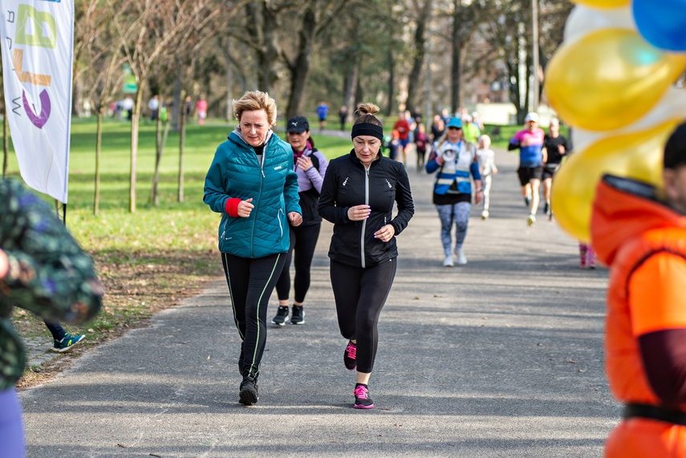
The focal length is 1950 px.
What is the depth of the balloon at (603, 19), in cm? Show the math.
Edge pixels: (565, 25), (631, 12)
Real size ≈ 19.8 cm
Apparent size = √((631 - 565)² + (25 - 12)²) = 67 px
Distance = focal length · real size / apparent size = 1950 · 19.8 / 67 = 576.3 cm
